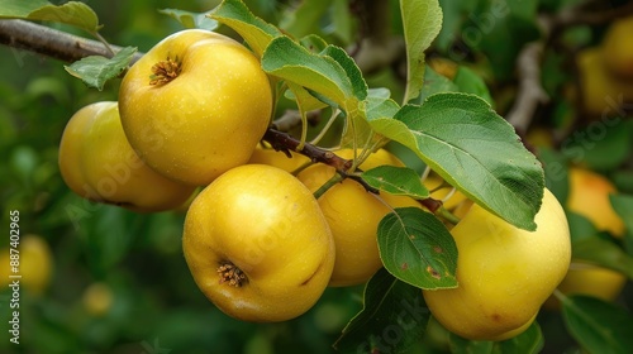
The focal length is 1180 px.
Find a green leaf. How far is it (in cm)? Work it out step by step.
Pixel: (472, 153)
Edge pixels: (404, 106), (539, 202)
Apparent size = √((539 − 404)² + (202 − 106)²) = 166 px
Actual size ≈ 7.7 cm
Depth = focal length × actual size / apparent size = 1180 × 7.7 / 166 = 54.7 cm
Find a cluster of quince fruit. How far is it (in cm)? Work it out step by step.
Pixel: (276, 205)
Edge pixels: (75, 114), (538, 304)
Apparent size = √((538 − 75)² + (304 − 114)²) = 500 px
Actual size ≈ 24.2 cm
Depth = focal length × actual size / apparent size = 1180 × 24.2 / 500 = 57.1 cm
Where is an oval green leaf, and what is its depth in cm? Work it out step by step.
Pixel: (418, 249)
Edge pixels: (386, 215), (453, 287)
Apparent size = √((453 − 386)² + (287 − 215)²) = 98 px
Actual size ≈ 4.8 cm
Depth = focal length × actual size / apparent size = 1180 × 4.8 / 98 = 57.8 cm
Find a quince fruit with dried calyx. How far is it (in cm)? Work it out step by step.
Pixel: (195, 105)
Edge pixels: (148, 163), (243, 46)
Apparent size = √((243 − 148)² + (163 − 46)²) = 151 px
Actual size ≈ 7.2 cm
Depth = focal length × actual size / apparent size = 1180 × 7.2 / 151 = 56.3 cm
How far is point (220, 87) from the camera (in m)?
0.556
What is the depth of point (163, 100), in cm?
55.1
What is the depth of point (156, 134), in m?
0.558
